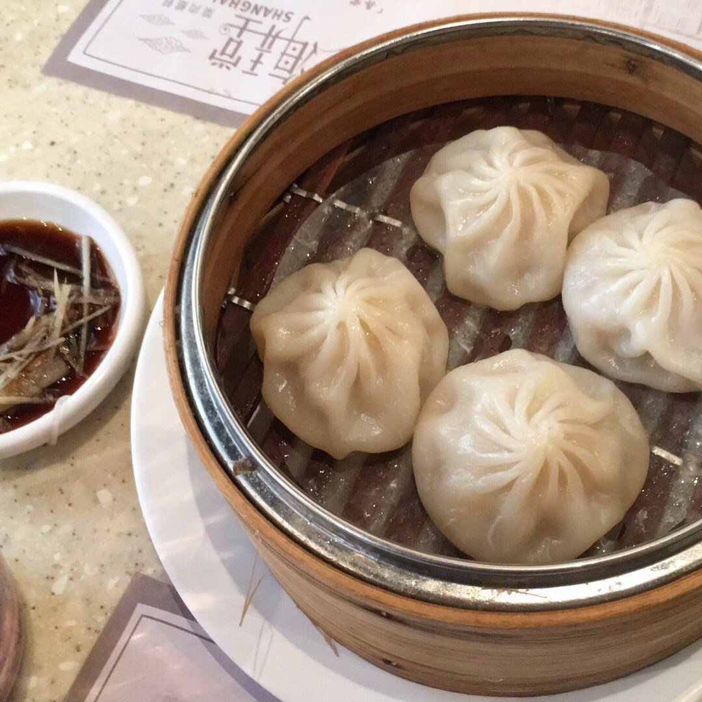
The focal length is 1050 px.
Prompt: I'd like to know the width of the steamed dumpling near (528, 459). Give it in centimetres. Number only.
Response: 5.7

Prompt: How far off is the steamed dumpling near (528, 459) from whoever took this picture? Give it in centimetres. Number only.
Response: 24.7

